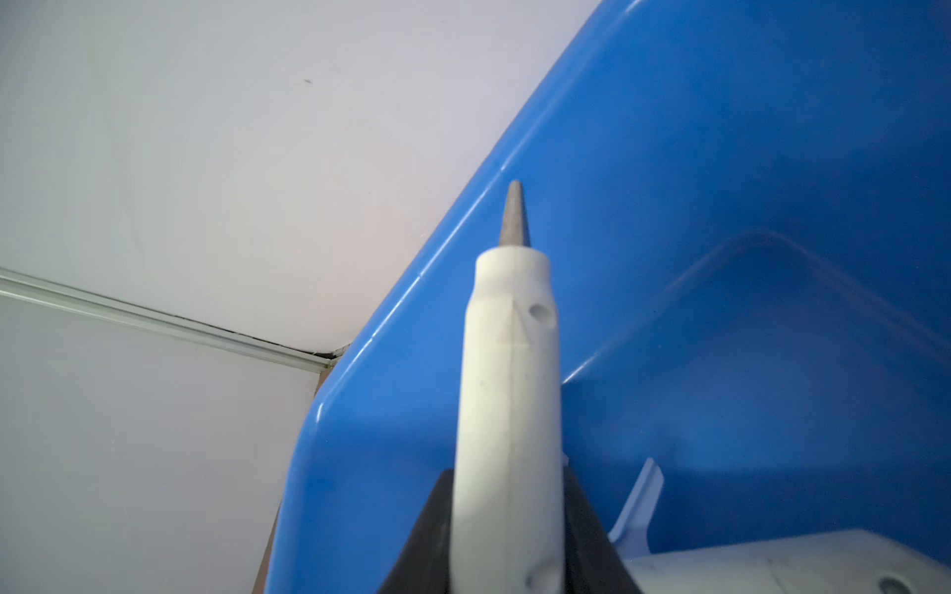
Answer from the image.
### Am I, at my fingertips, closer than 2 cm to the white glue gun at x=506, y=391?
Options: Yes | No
No

